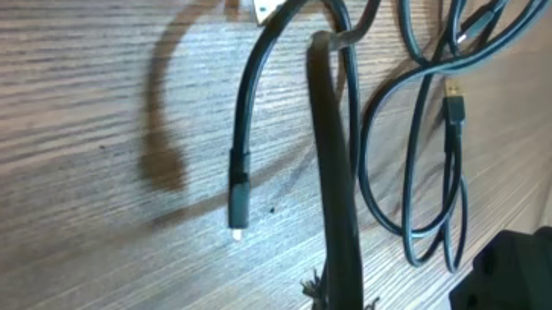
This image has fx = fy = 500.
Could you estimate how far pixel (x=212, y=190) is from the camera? approximately 204 millimeters
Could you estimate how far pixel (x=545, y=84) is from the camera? approximately 560 millimeters
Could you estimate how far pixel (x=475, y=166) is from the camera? approximately 451 millimeters
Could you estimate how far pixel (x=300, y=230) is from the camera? approximately 261 millimeters
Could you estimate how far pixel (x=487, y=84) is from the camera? approximately 407 millimeters
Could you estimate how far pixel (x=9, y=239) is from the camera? approximately 151 millimeters
